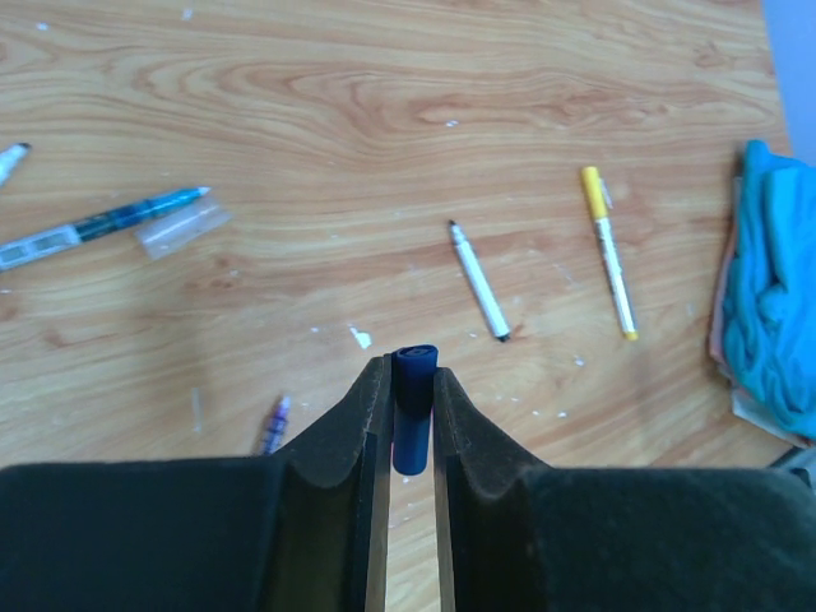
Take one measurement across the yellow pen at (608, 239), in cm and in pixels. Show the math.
Actual size: about 14.2 cm
Opposite edges: (589, 167), (635, 340)
Size in pixels = sqrt((635 - 589)^2 + (340 - 167)^2) = 179 px
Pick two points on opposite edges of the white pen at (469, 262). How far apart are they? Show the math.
Actual size: about 8.6 cm
Opposite edges: (451, 220), (505, 340)
Size in pixels = sqrt((505 - 451)^2 + (340 - 220)^2) = 132 px
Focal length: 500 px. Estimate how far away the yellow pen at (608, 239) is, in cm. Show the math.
Distance = focal length * actual size / size in pixels = 500 * 14.2 / 179 = 39.7 cm
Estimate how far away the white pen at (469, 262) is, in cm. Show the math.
Distance = focal length * actual size / size in pixels = 500 * 8.6 / 132 = 32.6 cm
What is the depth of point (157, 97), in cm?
24.1
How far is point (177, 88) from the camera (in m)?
0.25
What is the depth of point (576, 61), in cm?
41.0
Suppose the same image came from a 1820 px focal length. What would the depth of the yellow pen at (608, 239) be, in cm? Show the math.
Distance = focal length * actual size / size in pixels = 1820 * 14.2 / 179 = 144.4 cm
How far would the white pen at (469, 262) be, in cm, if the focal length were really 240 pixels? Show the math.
Distance = focal length * actual size / size in pixels = 240 * 8.6 / 132 = 15.6 cm
